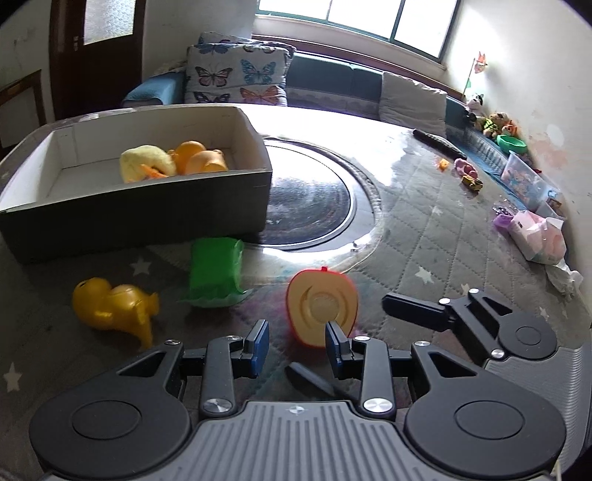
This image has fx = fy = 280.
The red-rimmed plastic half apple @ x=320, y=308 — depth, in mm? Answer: Approx. 191 millimeters
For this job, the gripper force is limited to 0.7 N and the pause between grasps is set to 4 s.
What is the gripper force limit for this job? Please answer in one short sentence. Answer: The gripper force limit is 0.7 N.
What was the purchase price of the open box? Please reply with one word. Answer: Unknown
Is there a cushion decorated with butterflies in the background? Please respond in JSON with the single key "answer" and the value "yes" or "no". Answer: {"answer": "yes"}
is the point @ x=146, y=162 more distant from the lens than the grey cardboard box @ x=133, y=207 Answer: Yes
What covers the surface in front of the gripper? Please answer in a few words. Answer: A grey quilted cover with stars
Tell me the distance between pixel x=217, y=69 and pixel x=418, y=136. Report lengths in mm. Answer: Approx. 1261 millimeters
